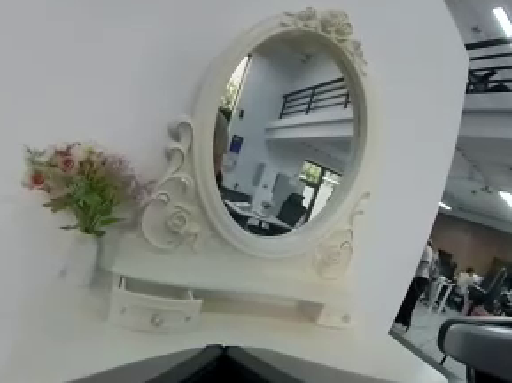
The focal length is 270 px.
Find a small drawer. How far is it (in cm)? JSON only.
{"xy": [162, 300], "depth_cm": 48.5}
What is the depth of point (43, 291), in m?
0.553
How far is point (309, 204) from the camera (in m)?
0.773
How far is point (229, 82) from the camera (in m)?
0.575
